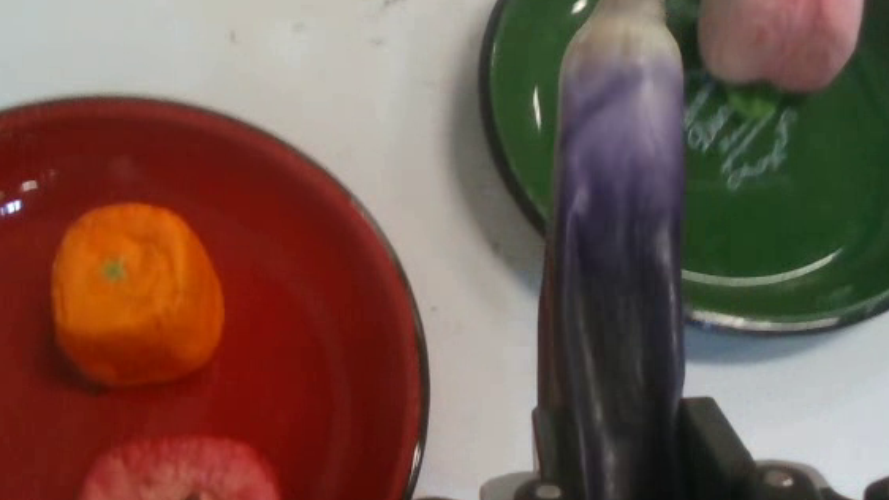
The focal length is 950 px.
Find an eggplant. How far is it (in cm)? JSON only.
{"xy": [612, 312], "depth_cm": 17.7}
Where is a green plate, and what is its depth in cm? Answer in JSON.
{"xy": [823, 193], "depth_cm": 43.0}
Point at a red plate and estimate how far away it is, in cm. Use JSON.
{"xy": [317, 375], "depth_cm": 37.8}
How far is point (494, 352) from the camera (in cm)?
39.2
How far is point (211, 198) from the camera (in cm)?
39.7
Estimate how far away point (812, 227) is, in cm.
42.3
